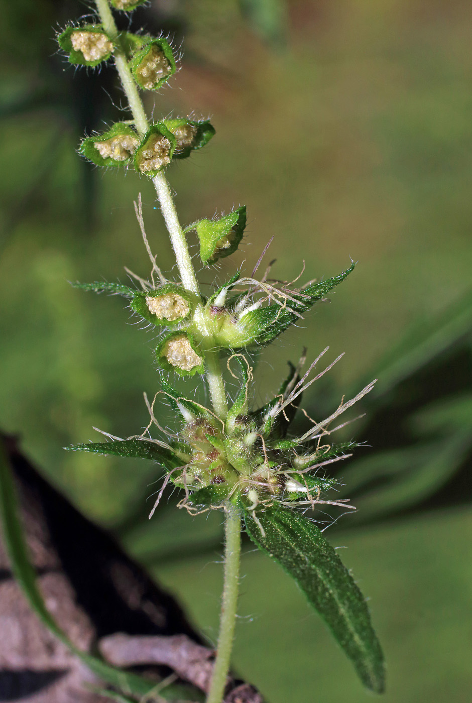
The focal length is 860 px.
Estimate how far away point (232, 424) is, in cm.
6.3
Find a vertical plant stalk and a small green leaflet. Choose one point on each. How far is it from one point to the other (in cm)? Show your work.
Vertical plant stalk: at (213, 364), depth ~ 6.2 cm
Small green leaflet: at (322, 585), depth ~ 5.6 cm
Gap in the image plane ~ 1.6 cm
Depth gap = 6.2 - 5.6 = 0.6 cm
Distance = sqrt(gap in the image plane**2 + depth gap**2) = sqrt(1.6**2 + 0.6**2) = 1.7 cm
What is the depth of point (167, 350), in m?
0.06
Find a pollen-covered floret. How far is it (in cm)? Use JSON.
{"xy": [152, 68], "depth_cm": 5.8}
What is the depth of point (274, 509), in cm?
6.2
